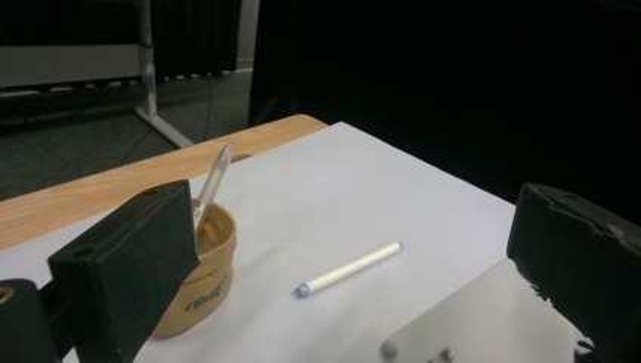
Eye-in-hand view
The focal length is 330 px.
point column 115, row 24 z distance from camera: 164.5 cm
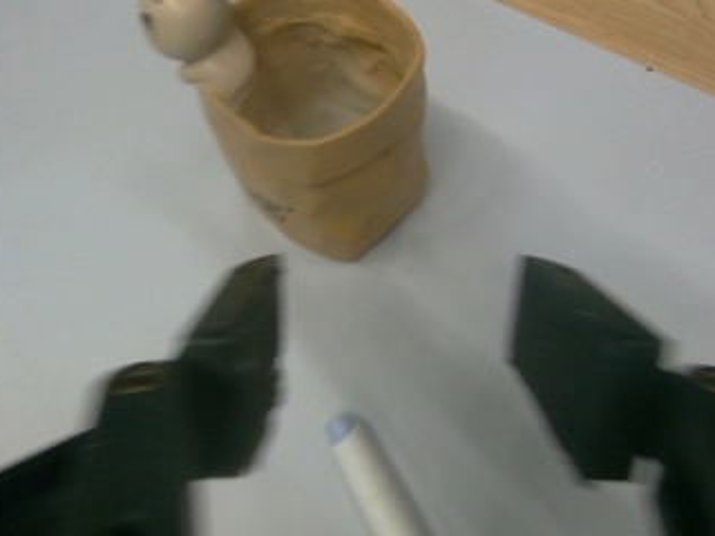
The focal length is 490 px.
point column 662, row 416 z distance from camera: 6.9 cm
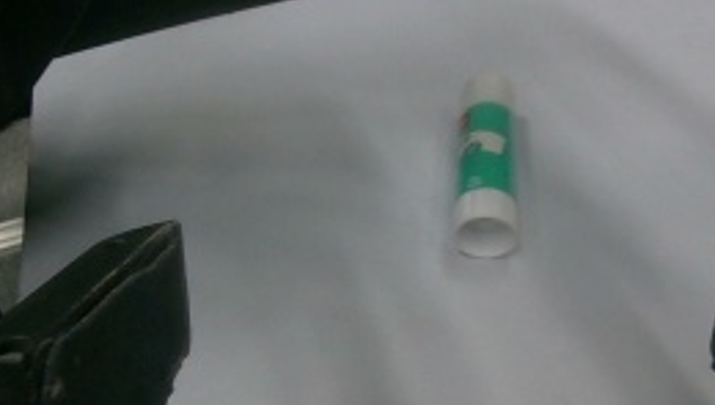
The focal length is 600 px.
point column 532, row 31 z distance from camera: 35.4 cm
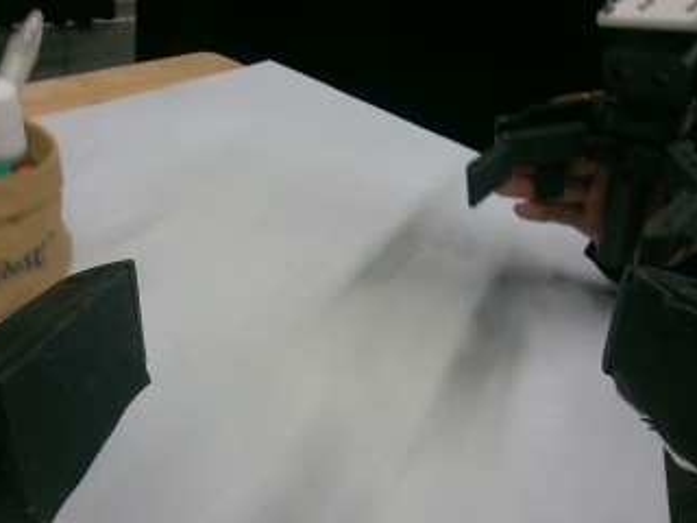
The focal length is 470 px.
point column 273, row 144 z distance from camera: 44.5 cm
